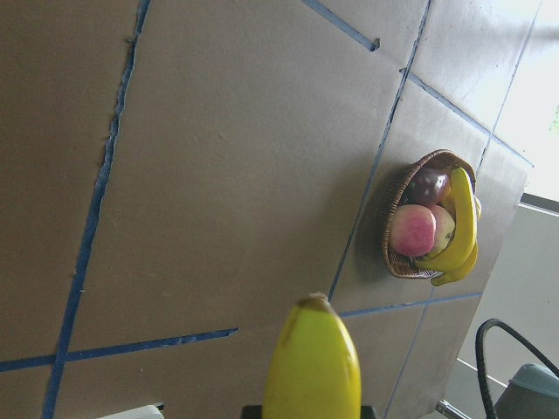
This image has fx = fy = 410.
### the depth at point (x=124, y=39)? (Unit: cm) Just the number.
32

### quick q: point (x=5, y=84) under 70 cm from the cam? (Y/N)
Y.

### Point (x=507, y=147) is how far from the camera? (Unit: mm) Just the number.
973

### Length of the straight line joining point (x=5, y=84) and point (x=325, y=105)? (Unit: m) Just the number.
0.33

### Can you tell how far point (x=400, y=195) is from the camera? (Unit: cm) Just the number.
61

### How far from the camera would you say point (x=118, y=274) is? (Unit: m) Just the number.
0.38

